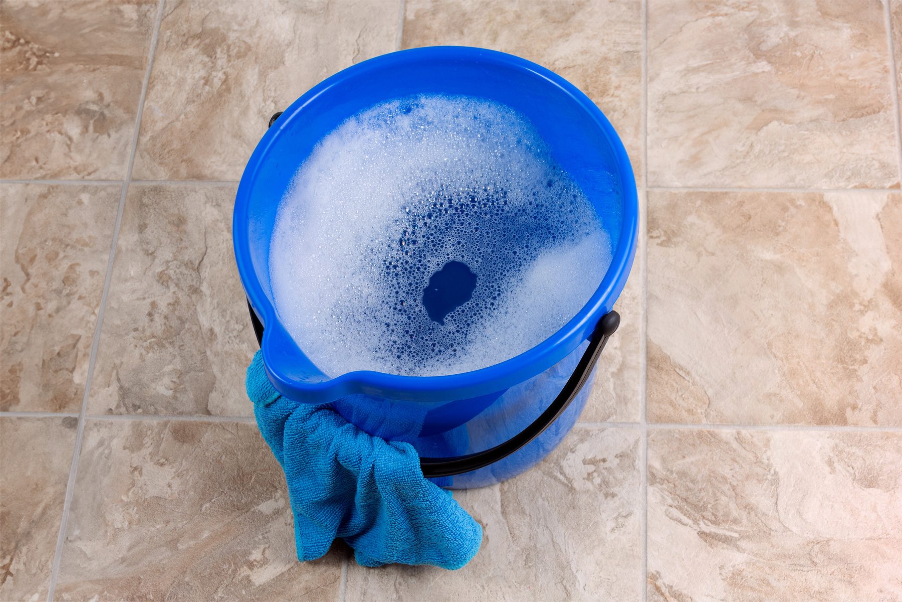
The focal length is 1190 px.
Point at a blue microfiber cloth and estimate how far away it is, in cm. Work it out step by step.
Pixel: (358, 486)
Edge pixels: (246, 386), (461, 566)
Apparent size = √((461 - 246)² + (566 - 386)²) = 280 px
True size ≈ 23.1 cm
Distance from the camera = focal length · true size / apparent size = 1190 · 23.1 / 280 = 98.2 cm
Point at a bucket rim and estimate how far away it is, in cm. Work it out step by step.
Pixel: (453, 382)
Edge pixels: (261, 345), (630, 169)
Apparent size = √((630 - 261)² + (345 - 169)²) = 409 px
True size ≈ 29.4 cm
Distance from the camera = focal length · true size / apparent size = 1190 · 29.4 / 409 = 85.5 cm
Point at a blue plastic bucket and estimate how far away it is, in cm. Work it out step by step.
Pixel: (496, 393)
Edge pixels: (417, 49), (482, 483)
Apparent size = √((482 - 417)² + (483 - 49)²) = 439 px
True size ≈ 34.1 cm
Distance from the camera = focal length · true size / apparent size = 1190 · 34.1 / 439 = 92.4 cm
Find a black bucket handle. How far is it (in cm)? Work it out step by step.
Pixel: (534, 426)
Edge pixels: (258, 342), (588, 377)
Apparent size = √((588 - 258)² + (377 - 342)²) = 332 px
True size ≈ 25.6 cm
Distance from the camera = focal length · true size / apparent size = 1190 · 25.6 / 332 = 91.8 cm
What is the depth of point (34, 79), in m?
1.338
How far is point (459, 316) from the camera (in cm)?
96.9
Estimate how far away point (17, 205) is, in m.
1.276
